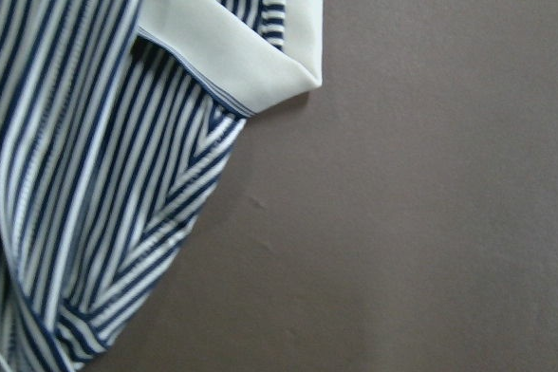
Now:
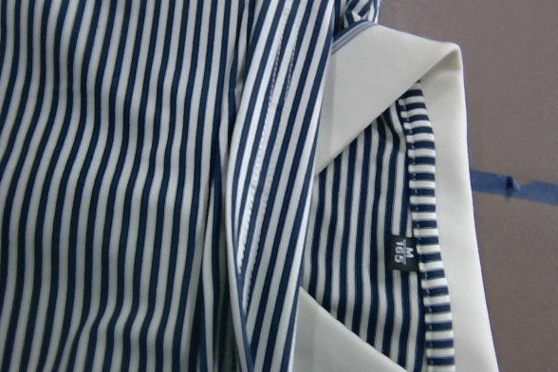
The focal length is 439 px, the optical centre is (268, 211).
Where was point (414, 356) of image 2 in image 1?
[254, 18]
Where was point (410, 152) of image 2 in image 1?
out of view
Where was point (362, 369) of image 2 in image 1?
[207, 14]
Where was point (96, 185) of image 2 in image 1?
out of view
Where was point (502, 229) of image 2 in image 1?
out of view
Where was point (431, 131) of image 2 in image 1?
out of view
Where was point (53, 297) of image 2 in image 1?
out of view
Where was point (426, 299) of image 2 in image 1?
out of view
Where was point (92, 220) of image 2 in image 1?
out of view
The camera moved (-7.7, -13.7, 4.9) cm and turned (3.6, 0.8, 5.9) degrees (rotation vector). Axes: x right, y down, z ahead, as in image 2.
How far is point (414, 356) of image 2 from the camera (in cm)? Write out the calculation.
Same point in image 1: (254, 18)
Lens distortion: small
With the camera's turn undone = (254, 18) rotated by (-3.6, -0.8, -5.9) degrees = (230, 53)
Parallax in y = 53 - 356 = -303 px
Pixels from centre = 53 - 211 = -158 px
Depth = (focal length * move down - pixels from centre * move ahead) / parallax = (439 * (-13.7) - (-158) * 4.9) / (-303) = (-6014.3 - (-774.2)) / (-303) = -5240.1 / (-303) = 17.3 cm
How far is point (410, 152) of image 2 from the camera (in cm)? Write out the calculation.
Same point in image 1: out of view, so can't triangulate
Depth: about 18.6 cm
